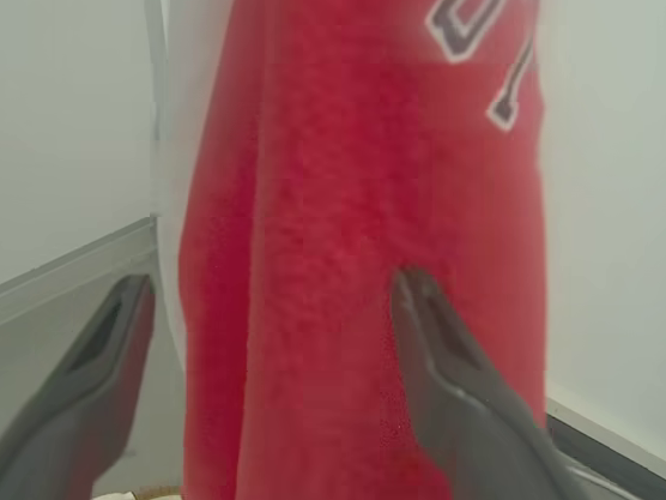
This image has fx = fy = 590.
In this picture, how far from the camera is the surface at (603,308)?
60.9 cm
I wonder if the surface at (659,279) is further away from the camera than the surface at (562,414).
no
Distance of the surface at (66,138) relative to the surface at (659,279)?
71.2 cm
